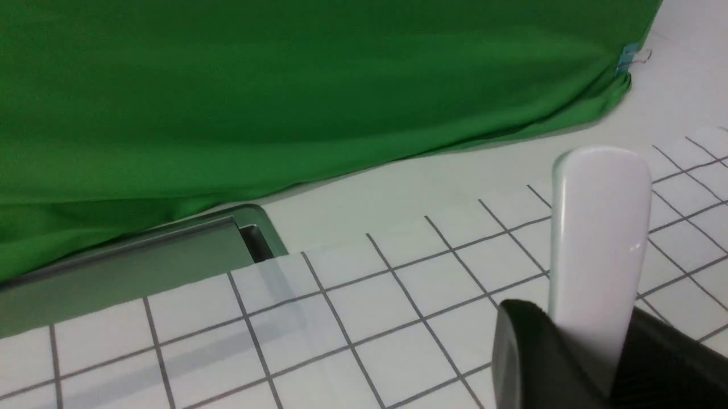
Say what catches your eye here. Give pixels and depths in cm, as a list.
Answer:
- handle (600, 238): 9.2 cm

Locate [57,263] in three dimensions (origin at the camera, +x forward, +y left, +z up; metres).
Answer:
(0.296, 0.177, -0.031)

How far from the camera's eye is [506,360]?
106mm

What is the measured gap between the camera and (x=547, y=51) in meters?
0.425

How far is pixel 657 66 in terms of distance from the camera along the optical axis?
57.3 cm

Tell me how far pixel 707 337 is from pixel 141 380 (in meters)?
0.324

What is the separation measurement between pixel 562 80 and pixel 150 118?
0.345 meters

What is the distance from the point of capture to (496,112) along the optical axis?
436mm

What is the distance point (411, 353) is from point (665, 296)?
0.581ft

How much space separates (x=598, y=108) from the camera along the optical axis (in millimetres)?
485

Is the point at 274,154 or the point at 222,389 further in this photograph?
the point at 274,154

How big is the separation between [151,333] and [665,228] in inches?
14.01

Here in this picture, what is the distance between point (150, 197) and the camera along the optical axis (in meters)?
0.308

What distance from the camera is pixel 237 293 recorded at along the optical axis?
297 millimetres

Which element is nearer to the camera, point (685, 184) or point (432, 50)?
point (432, 50)

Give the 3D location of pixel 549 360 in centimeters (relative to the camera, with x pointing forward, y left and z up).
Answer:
(9.2, -3.3, -2.7)

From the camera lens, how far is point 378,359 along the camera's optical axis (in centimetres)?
27.8

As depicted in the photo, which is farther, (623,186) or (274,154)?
(274,154)
